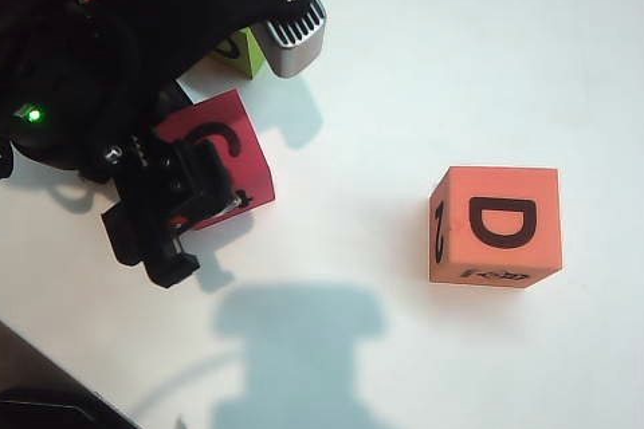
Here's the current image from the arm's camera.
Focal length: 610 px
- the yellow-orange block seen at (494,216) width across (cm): 6
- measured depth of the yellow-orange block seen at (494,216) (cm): 29
